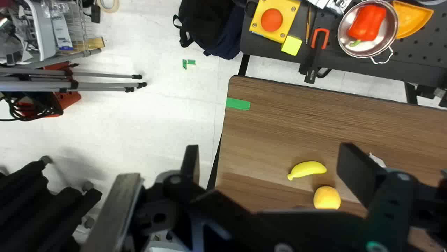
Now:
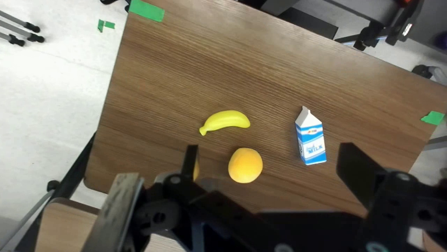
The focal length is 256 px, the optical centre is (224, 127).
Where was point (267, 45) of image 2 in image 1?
[332, 113]
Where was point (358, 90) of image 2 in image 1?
[419, 135]
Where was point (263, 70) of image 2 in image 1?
[331, 131]
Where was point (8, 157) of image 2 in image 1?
[138, 170]
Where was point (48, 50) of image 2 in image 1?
[150, 90]
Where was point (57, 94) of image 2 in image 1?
[162, 121]
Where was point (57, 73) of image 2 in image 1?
[160, 106]
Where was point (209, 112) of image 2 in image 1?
[293, 163]
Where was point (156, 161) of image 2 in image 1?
[258, 197]
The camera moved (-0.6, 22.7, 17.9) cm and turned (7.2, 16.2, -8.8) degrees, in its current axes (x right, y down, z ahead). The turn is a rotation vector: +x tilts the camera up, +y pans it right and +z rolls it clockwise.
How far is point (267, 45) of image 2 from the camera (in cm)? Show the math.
Same point in image 1: (332, 113)
Lens distortion: small
With the camera's turn undone = (332, 113) rotated by (-7.2, -16.2, 8.8) degrees = (253, 155)
Shift in y = 155 - 45 = 110 px
Pixels from centre = 155 - 127 = 28 px
Depth = (focal length × move down - pixels from centre × move ahead) / shift = (256 × 22.7 - 28 × 17.9) / 110 = (5811.2 - 501.2) / 110 = 5310 / 110 = 48.3 cm
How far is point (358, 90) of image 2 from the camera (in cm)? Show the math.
Same point in image 1: (419, 135)
Lens distortion: small
With the camera's turn undone = (419, 135) rotated by (-7.2, -16.2, 8.8) degrees = (320, 185)
Shift in y = 185 - 90 = 95 px
Pixels from centre = 185 - 127 = 58 px
Depth = (focal length × move down - pixels from centre × move ahead) / shift = (256 × 22.7 - 58 × 17.9) / 95 = (5811.2 - 1038.2) / 95 = 4773 / 95 = 50.2 cm
